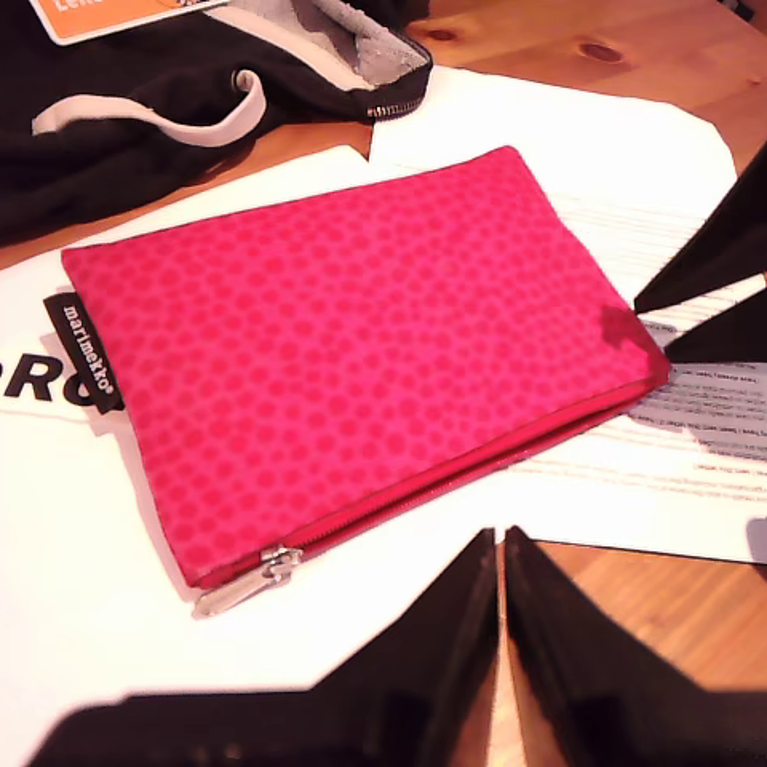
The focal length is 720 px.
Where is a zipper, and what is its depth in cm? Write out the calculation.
Position in the image: (278, 560)
Endpoints: (196, 603), (300, 555)
Size in the image = √((300 − 196)² + (603 − 555)²) = 115 px
Physical size ≈ 3.5 cm
Depth = focal length × physical size / size in the image = 720 × 3.5 / 115 = 21.9 cm
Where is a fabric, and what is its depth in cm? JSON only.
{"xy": [331, 358], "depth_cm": 25.5}
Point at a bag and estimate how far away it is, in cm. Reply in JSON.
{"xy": [189, 87], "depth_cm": 33.0}
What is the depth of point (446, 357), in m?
0.269
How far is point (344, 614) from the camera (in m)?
0.237
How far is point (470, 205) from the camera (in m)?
0.302
